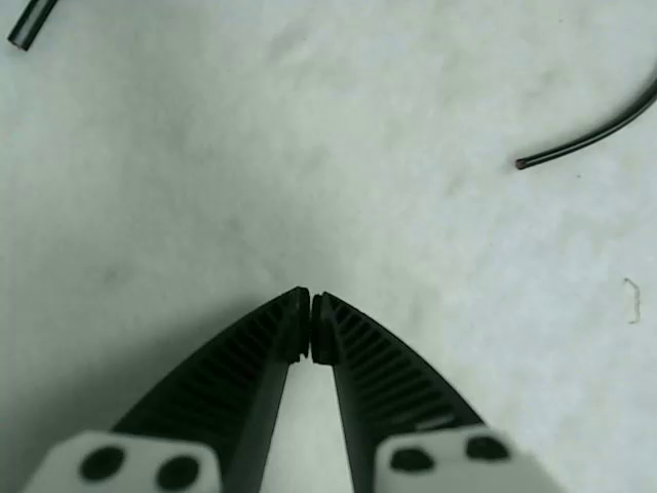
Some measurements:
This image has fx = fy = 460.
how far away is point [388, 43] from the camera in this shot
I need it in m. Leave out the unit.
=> 0.140
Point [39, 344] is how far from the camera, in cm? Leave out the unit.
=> 12.9
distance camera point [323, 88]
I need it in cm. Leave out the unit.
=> 13.8
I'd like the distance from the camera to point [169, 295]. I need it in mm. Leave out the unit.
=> 132
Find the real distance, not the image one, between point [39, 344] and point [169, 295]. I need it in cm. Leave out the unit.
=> 3.8
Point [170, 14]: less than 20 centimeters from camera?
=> Yep.
